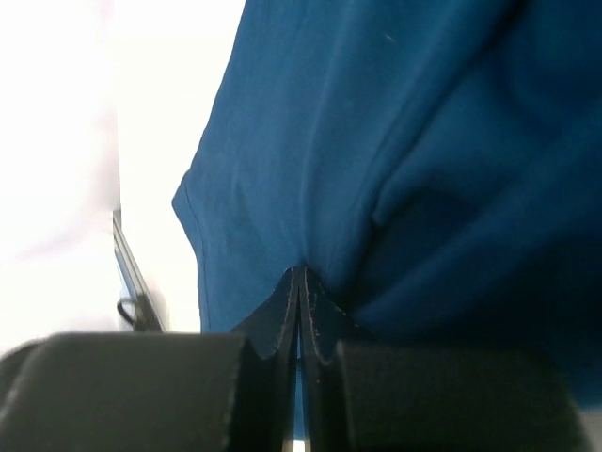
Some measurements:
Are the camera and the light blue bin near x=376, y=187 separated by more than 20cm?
No light blue bin in this image.
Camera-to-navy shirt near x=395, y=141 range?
11.2cm.
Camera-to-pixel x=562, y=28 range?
7.8cm.
